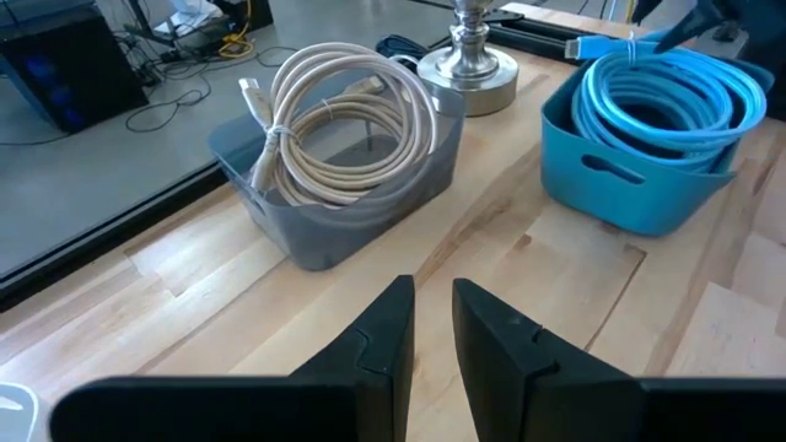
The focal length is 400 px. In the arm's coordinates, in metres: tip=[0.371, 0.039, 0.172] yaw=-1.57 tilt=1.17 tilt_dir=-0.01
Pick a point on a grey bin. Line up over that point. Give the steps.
Grey bin: at (321, 233)
Going straight down, the gripper lands: below the image
Offset right in the image ≈ -0.064 m
Offset up in the image ≈ 0.141 m
Image right, in the arm's axes = (cos(yaw), sin(yaw)) = (cos(-1.57), sin(-1.57)) = (0.001, -1.000)
Image up, in the arm's axes = (-sin(yaw), cos(yaw)) = (1.000, 0.001)
Move = offset right × image right + offset up × image up = -0.064 × (0.001, -1.000) + 0.141 × (1.000, 0.001) = (0.141, 0.064) m
Goal = tip + move = (0.371, 0.039) + (0.141, 0.064) = (0.512, 0.103) m
Distance to move = √(0.141² + 0.064²) = 0.155 m
Lined up already (within 0.02 m)? 0.155 ≥ 0.02, so no
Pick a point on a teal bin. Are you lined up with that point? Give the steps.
Teal bin: at (642, 195)
Going straight down, the gripper lands: below the image
Offset right in the image ≈ 0.177 m
Offset up in the image ≈ 0.167 m
Image right, in the arm's axes = (cos(yaw), sin(yaw)) = (cos(-1.57), sin(-1.57)) = (0.001, -1.000)
Image up, in the arm's axes = (-sin(yaw), cos(yaw)) = (1.000, 0.001)
Move = offset right × image right + offset up × image up = 0.177 × (0.001, -1.000) + 0.167 × (1.000, 0.001) = (0.167, -0.177) m
Goal = tip + move = (0.371, 0.039) + (0.167, -0.177) = (0.538, -0.138) m
Distance to move = √(0.167² + (-0.177)²) = 0.243 m
Lined up (within 0.02 m)? 0.243 ≥ 0.02, so no
